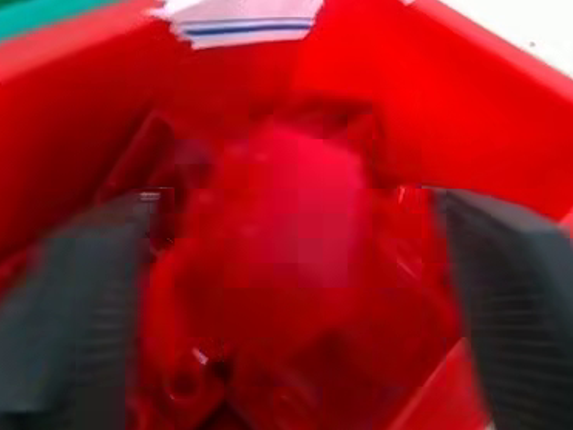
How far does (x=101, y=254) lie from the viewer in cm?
7.7

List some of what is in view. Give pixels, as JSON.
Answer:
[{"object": "blurred red block", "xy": [294, 184]}]

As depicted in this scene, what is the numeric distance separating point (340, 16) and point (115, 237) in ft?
0.45

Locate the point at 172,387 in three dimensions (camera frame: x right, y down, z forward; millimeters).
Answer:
(-25, 37, 135)

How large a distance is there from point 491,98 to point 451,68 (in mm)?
15

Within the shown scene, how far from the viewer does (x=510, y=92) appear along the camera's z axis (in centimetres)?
17.3

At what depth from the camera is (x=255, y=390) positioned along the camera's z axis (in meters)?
0.14

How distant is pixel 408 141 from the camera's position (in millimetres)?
202

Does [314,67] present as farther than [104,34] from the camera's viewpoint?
Yes

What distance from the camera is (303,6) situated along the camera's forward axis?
0.19 m

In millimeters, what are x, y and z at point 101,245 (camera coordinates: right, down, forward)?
(-24, 4, 79)

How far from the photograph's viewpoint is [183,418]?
13.4 centimetres

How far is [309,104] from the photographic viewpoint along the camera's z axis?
0.21m

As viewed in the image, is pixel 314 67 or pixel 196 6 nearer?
pixel 196 6

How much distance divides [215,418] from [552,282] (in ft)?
0.29

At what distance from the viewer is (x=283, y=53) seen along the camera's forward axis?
19.6 cm

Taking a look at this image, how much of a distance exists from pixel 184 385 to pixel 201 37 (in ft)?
0.29
